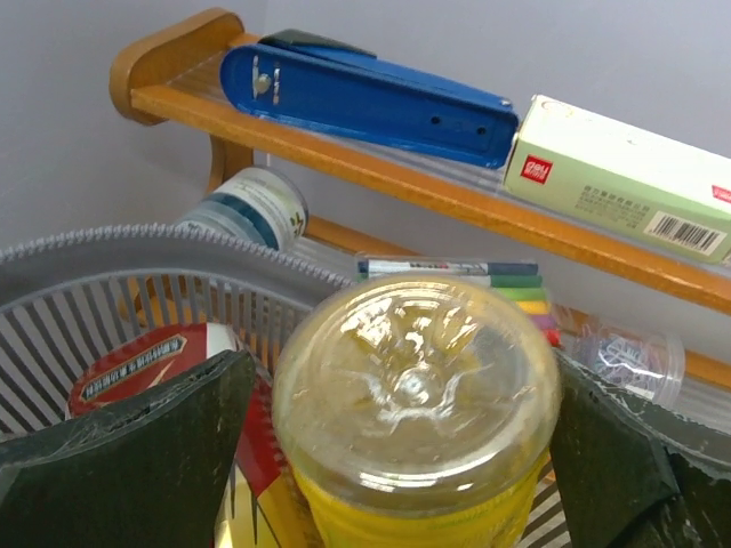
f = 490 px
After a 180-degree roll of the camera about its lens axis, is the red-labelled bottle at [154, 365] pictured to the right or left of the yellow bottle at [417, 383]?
Right
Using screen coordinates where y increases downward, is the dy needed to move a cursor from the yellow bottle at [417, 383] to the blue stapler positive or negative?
Negative
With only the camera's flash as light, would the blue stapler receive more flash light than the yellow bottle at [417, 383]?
No
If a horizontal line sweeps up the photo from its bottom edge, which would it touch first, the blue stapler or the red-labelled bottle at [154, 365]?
The red-labelled bottle
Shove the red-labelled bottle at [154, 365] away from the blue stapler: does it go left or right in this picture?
Left
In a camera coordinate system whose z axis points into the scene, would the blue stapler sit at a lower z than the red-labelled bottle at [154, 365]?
No
